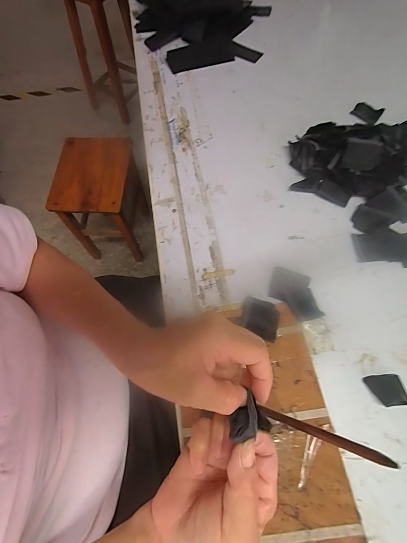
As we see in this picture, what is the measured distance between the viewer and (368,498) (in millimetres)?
312

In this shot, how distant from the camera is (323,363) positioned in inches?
14.11

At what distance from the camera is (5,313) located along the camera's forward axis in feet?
0.63

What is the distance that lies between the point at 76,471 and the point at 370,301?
0.43 meters

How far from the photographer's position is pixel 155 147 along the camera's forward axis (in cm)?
50.1

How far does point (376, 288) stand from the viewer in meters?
0.40

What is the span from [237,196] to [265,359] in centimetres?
33.3

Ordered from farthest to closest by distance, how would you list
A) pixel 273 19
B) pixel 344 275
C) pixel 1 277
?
1. pixel 273 19
2. pixel 344 275
3. pixel 1 277

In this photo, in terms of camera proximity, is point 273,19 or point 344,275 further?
point 273,19

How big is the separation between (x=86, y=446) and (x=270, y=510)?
20.5 centimetres

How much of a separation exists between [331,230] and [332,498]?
1.152 feet

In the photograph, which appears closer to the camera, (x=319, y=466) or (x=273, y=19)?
(x=319, y=466)

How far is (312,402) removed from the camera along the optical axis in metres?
0.33

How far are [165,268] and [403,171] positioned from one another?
433mm

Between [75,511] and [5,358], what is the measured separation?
0.20 metres

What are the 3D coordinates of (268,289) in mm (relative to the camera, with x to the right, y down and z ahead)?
(94, 25, 390)

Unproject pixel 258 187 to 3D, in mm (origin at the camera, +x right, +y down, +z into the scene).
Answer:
(96, -153, 463)

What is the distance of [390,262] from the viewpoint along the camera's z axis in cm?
41.6

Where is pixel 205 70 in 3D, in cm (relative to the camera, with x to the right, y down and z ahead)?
(0.2, -47.7, 58.9)

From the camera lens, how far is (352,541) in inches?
11.39

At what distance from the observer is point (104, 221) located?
50.67 inches

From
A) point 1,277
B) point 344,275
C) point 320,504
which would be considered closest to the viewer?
point 1,277
